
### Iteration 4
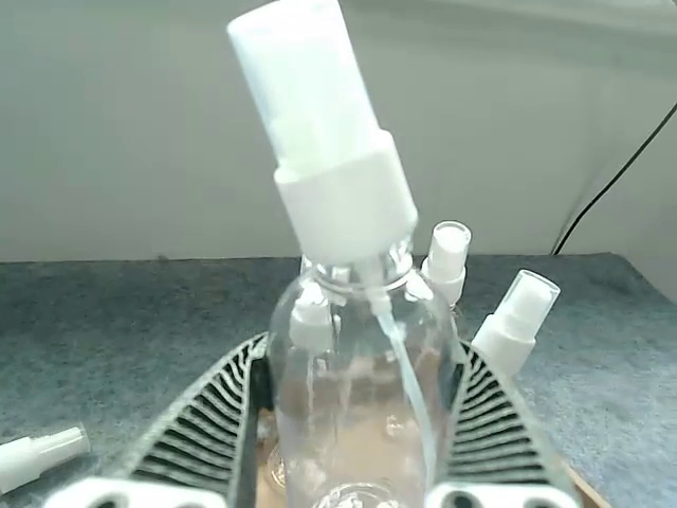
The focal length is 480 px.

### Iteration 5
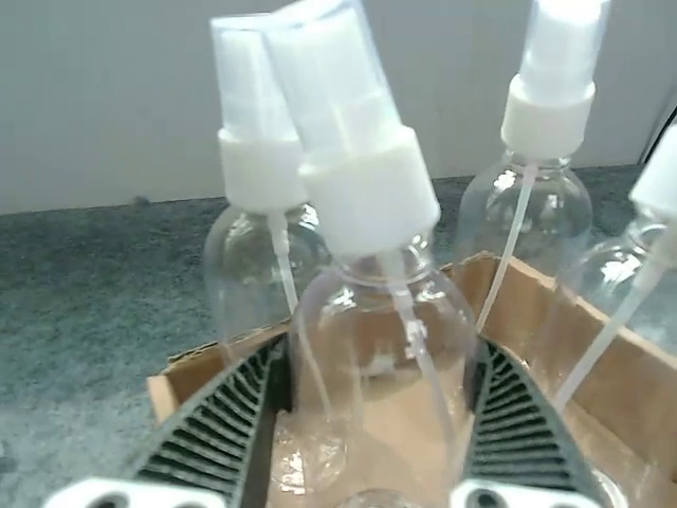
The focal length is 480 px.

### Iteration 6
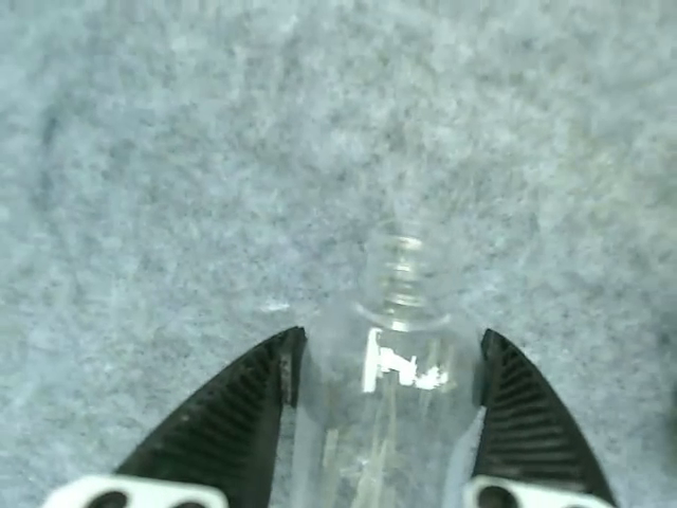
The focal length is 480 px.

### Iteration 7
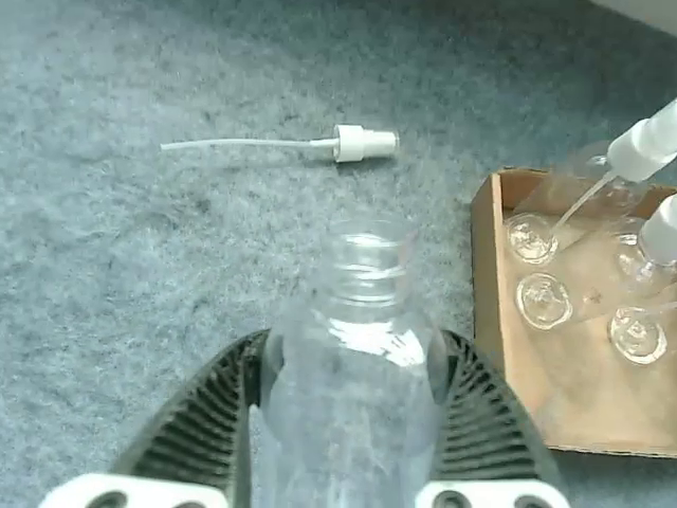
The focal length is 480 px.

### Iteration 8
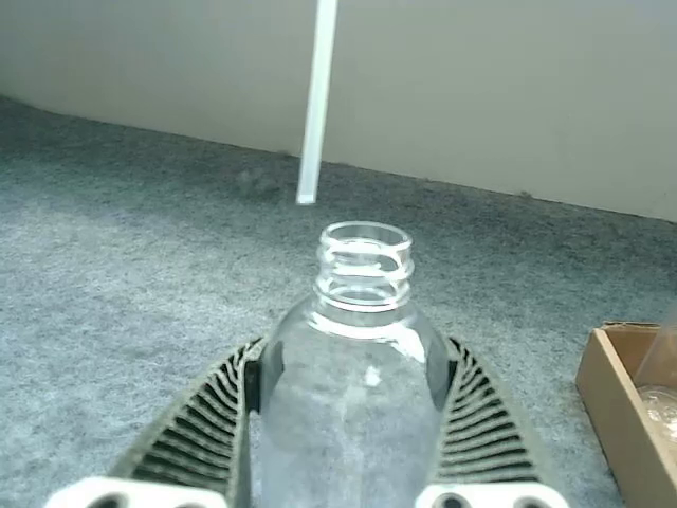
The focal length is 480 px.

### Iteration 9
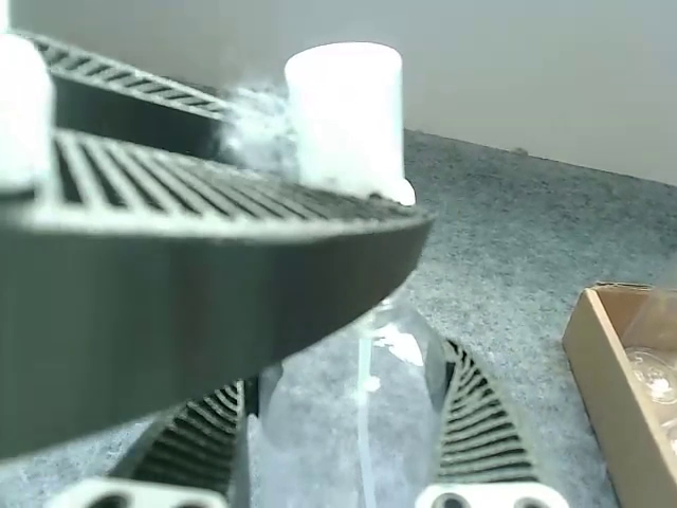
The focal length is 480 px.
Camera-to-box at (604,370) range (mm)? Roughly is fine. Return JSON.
{"estimate_mm": 216}
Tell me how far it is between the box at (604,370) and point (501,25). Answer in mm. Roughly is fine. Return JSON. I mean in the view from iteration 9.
{"estimate_mm": 285}
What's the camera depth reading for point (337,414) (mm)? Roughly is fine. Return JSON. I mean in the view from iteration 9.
{"estimate_mm": 98}
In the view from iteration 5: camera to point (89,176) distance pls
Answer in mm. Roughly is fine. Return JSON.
{"estimate_mm": 327}
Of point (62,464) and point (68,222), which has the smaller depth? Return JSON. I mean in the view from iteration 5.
{"estimate": "point (62,464)"}
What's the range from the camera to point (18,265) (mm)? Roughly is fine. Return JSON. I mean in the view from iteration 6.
{"estimate_mm": 124}
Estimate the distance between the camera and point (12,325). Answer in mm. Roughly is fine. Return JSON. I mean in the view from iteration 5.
{"estimate_mm": 232}
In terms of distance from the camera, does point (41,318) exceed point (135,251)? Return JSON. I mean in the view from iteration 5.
{"estimate": false}
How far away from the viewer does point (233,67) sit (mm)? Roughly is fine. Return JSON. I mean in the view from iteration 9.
{"estimate_mm": 488}
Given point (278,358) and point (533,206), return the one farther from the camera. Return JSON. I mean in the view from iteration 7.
{"estimate": "point (533,206)"}
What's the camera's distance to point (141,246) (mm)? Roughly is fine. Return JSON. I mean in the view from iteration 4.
{"estimate_mm": 429}
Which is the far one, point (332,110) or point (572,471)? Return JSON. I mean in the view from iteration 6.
{"estimate": "point (332,110)"}
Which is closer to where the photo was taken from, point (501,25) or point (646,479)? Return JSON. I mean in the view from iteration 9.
{"estimate": "point (646,479)"}
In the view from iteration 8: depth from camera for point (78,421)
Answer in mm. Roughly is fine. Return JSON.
{"estimate_mm": 240}
